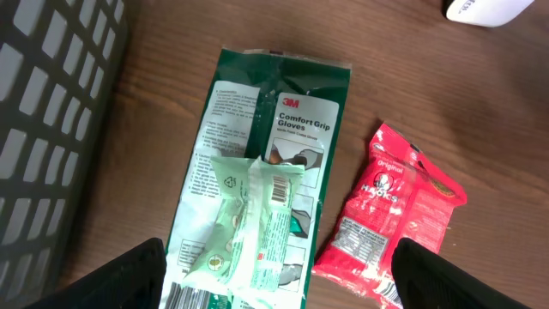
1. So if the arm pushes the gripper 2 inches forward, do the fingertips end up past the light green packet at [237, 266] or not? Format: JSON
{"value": false}
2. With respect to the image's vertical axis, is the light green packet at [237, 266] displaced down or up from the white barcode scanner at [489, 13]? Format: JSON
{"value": "down"}
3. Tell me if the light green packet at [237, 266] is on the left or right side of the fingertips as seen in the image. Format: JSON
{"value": "left"}
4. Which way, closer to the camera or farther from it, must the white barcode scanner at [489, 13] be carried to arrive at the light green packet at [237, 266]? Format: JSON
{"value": "closer"}
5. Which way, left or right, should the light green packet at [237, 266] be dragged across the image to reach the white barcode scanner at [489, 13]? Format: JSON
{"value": "right"}
